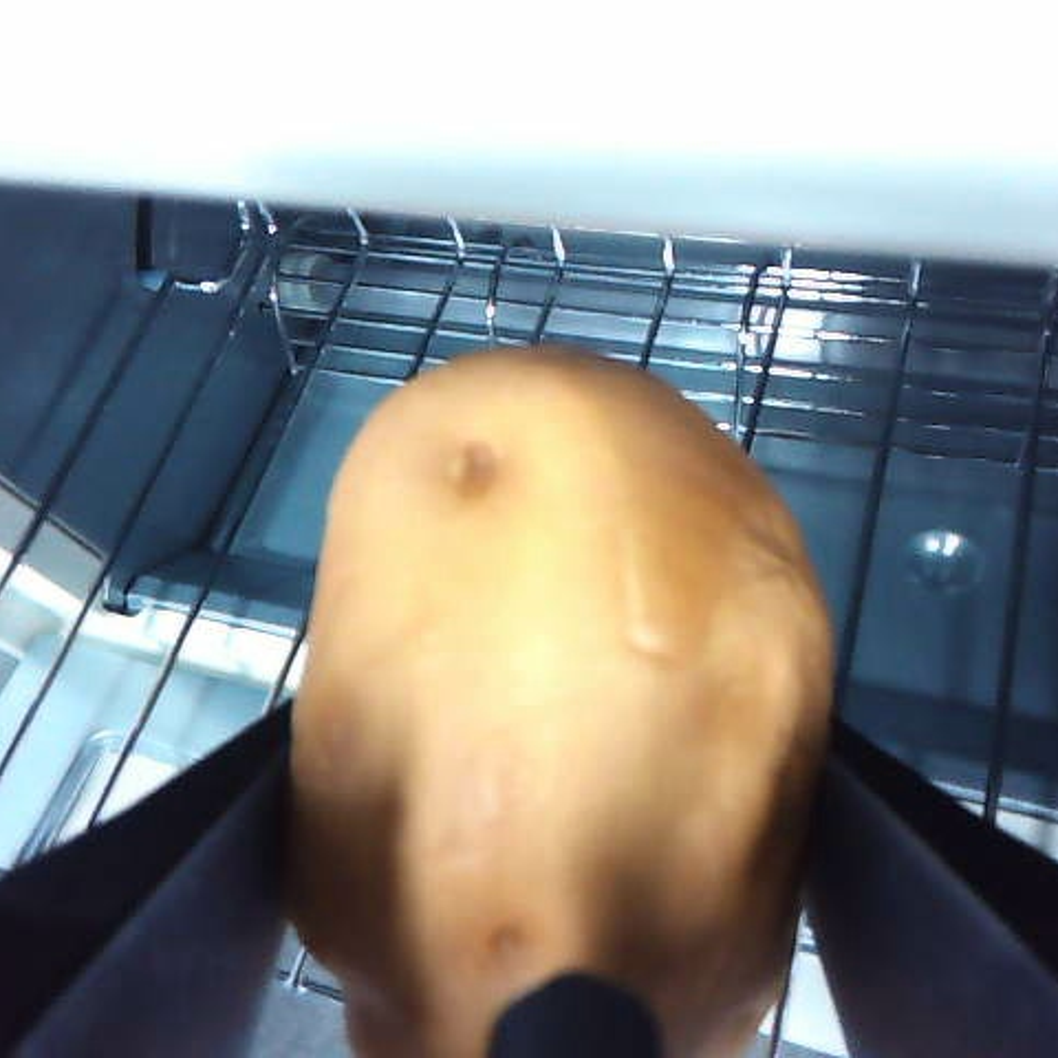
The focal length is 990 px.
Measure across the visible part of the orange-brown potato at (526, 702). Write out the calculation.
Actual size ≈ 5.4 cm
Endpoints: (297, 699), (830, 707)
Size in the image = √((830 - 297)² + (707 - 699)²) = 533 px
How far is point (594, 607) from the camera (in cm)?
8.5
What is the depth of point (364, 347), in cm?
25.5
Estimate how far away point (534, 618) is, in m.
0.084
